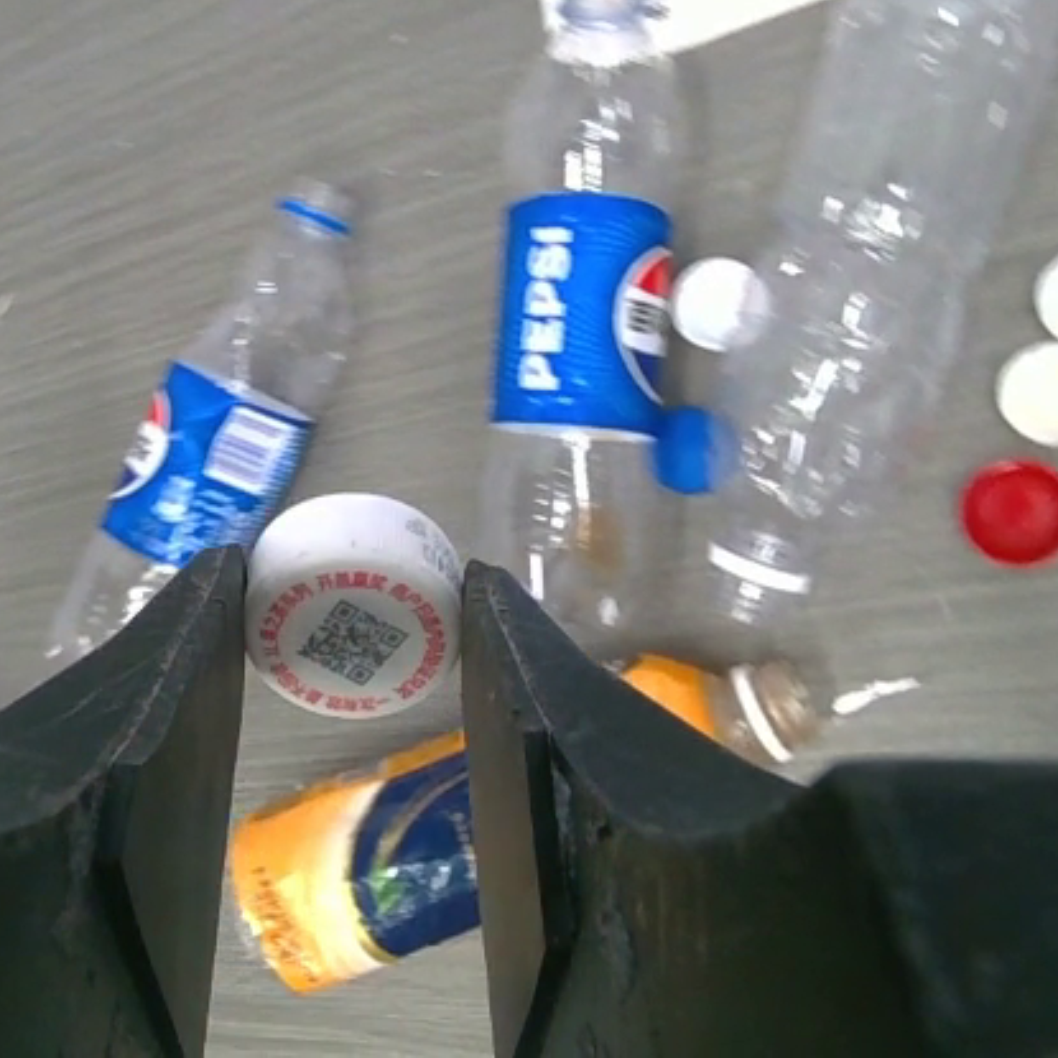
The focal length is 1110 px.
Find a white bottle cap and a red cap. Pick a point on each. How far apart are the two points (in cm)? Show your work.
White bottle cap: at (355, 579), depth: about 13.8 cm
Red cap: at (1015, 498), depth: about 33.4 cm
Gap in the image plane: about 19.8 cm
Depth gap = 33.4 - 13.8 = 19.6 cm
Total distance = sqrt(gap in the image plane^2 + depth gap^2) = sqrt(19.8^2 + 19.6^2) = 27.9 cm
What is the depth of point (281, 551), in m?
0.139
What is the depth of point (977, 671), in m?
0.341
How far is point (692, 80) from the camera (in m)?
0.403
